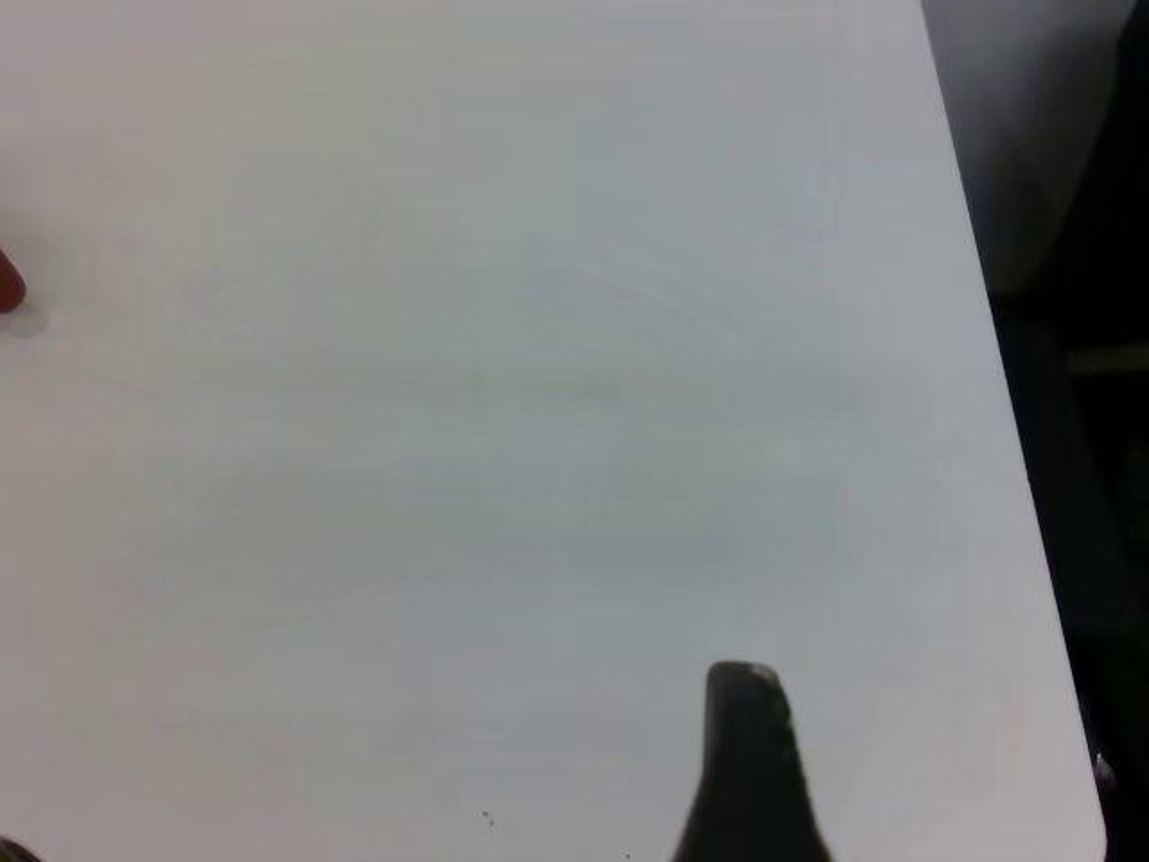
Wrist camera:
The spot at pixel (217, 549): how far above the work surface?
0.0 in
